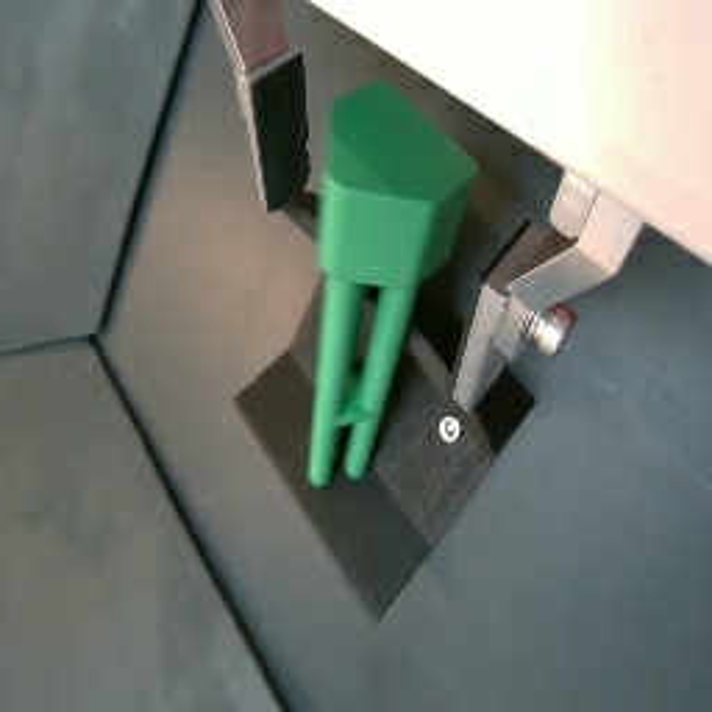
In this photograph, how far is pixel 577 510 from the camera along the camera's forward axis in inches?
7.57

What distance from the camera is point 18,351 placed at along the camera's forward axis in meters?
0.392

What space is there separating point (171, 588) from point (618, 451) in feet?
0.963

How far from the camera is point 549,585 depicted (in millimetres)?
201

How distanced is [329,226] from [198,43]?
0.248m

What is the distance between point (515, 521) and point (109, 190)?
33.2cm

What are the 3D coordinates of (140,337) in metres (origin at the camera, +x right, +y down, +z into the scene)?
(-0.172, -0.011, 0.359)

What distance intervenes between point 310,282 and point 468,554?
144 millimetres

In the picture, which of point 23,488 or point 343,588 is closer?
point 343,588

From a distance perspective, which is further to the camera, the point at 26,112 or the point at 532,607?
the point at 26,112

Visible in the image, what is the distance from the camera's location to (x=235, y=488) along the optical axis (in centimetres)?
31.0

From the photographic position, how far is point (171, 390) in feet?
1.121

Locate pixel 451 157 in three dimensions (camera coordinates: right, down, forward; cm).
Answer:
(2.8, -4.0, 11.7)

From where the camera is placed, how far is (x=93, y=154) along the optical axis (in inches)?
12.69

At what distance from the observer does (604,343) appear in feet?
0.597

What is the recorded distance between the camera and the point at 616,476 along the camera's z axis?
18.3 cm

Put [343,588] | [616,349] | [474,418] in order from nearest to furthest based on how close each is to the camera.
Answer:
[474,418]
[616,349]
[343,588]

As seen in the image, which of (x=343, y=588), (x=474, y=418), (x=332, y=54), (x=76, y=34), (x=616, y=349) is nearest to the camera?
(x=474, y=418)

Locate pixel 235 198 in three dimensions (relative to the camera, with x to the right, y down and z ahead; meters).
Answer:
(-0.076, -0.079, 0.290)

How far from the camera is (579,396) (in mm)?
189

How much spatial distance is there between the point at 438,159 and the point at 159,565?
1.000 ft

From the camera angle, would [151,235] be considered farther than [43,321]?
No

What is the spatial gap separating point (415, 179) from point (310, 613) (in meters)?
0.236
